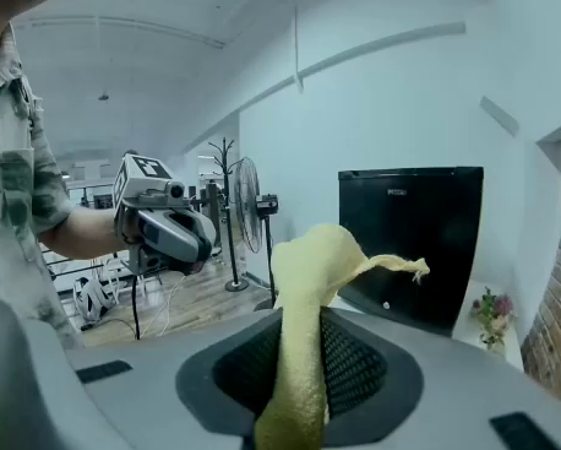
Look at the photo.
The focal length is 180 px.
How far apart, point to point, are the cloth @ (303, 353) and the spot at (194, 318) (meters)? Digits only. 2.025
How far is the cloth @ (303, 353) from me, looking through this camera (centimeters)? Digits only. 9.5
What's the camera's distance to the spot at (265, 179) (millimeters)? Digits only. 1901
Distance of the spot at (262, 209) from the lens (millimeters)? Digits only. 1500
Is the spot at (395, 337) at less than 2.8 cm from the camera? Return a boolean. False
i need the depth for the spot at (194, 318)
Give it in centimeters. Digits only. 169.7
